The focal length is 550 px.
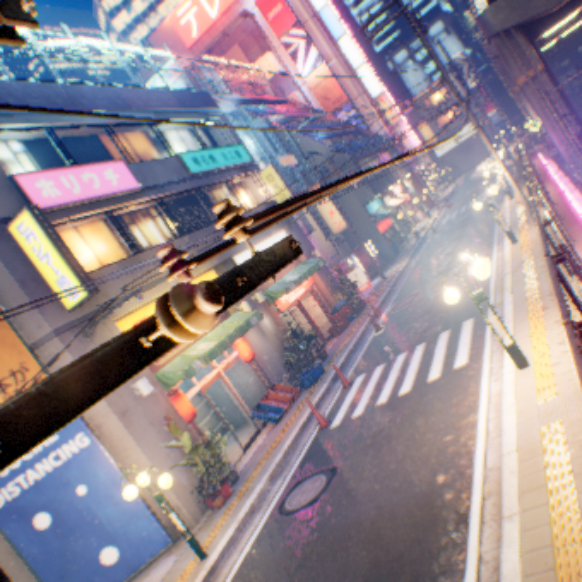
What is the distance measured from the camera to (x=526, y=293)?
13600 millimetres

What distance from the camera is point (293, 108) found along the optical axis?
49377mm

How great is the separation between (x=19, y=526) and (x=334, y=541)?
744cm

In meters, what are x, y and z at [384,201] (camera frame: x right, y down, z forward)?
(7.29, -6.93, 42.73)

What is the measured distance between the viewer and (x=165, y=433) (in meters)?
14.0

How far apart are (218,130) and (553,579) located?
24.6 meters

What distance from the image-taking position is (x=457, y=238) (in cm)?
2951

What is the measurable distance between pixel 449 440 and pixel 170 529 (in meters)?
7.38

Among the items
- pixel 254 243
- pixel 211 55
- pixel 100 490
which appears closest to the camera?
pixel 100 490

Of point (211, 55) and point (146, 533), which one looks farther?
point (211, 55)

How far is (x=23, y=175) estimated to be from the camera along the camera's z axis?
47.9 ft

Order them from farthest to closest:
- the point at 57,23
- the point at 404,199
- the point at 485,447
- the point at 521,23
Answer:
the point at 57,23 → the point at 404,199 → the point at 521,23 → the point at 485,447

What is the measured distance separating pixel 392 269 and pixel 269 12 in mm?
36360

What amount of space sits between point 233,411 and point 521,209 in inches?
608

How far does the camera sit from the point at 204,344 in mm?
16746

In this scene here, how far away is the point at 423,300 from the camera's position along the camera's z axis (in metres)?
21.2

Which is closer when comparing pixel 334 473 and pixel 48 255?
pixel 334 473

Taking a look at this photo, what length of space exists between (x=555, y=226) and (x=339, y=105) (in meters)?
50.4

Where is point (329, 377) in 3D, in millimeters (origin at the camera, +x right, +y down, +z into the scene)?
(1314, 2950, 18417)

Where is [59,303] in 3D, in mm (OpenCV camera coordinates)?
(-5659, 336, 13537)

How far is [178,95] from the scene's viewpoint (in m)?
24.3

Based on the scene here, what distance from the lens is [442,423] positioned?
34.3ft
